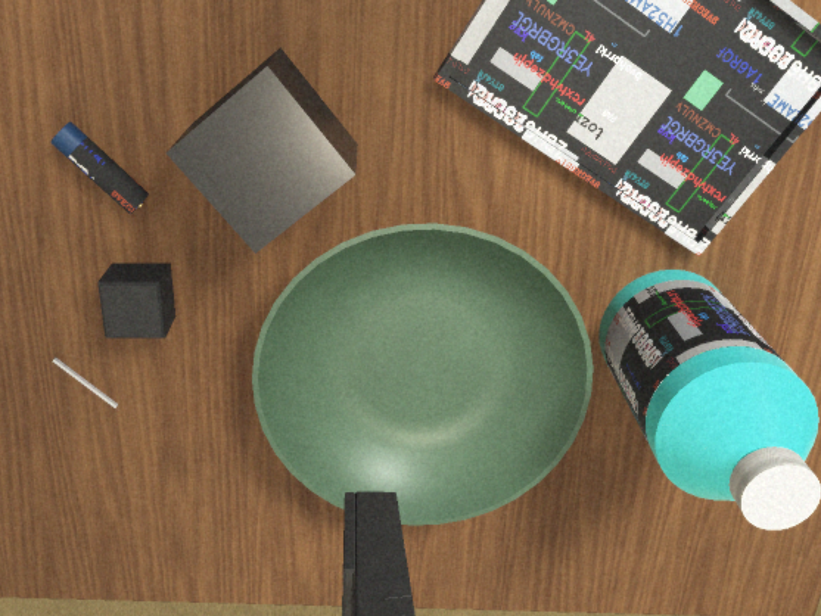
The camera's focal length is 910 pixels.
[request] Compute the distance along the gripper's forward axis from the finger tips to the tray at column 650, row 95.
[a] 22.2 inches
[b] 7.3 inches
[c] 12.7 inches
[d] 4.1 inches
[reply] c
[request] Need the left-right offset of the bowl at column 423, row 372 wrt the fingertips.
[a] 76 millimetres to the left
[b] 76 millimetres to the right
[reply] b
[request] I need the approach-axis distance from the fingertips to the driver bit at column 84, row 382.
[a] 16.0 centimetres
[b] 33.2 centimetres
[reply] b
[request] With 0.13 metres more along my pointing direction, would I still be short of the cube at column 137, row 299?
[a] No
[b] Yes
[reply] b
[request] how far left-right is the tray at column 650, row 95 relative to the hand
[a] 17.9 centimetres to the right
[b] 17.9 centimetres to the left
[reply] a
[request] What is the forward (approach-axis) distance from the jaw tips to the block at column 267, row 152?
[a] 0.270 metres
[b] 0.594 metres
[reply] a
